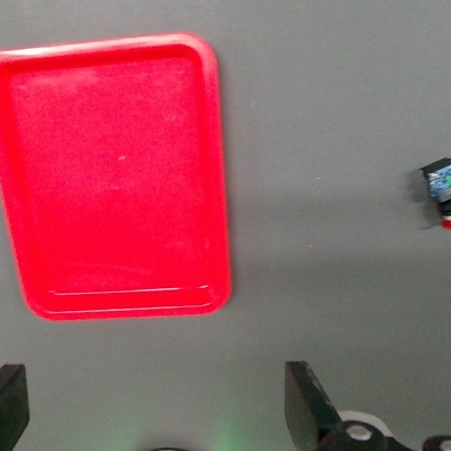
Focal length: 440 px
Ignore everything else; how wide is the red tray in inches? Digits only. 10.6
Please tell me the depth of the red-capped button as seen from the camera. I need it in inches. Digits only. 19.6
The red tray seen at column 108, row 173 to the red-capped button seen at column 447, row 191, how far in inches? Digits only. 15.5
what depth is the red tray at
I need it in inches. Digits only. 21.2
